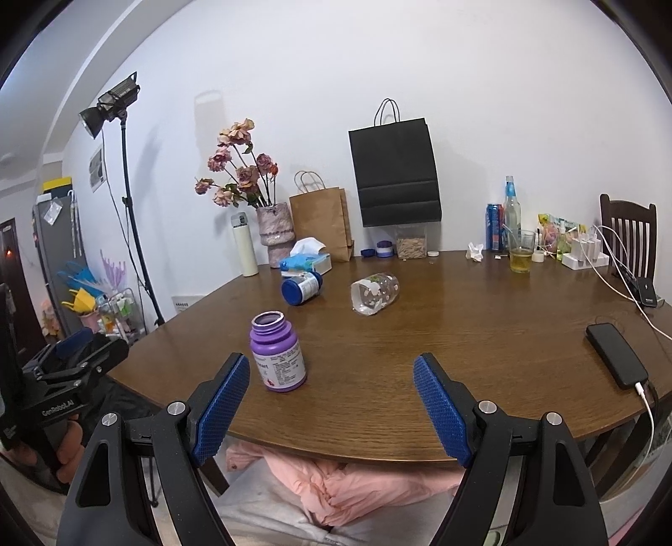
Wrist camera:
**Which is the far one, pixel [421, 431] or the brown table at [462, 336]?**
The brown table at [462, 336].

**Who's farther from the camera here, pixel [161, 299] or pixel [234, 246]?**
Pixel [161, 299].

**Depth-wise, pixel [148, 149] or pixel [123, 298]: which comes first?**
Pixel [148, 149].

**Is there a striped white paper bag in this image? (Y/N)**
N.

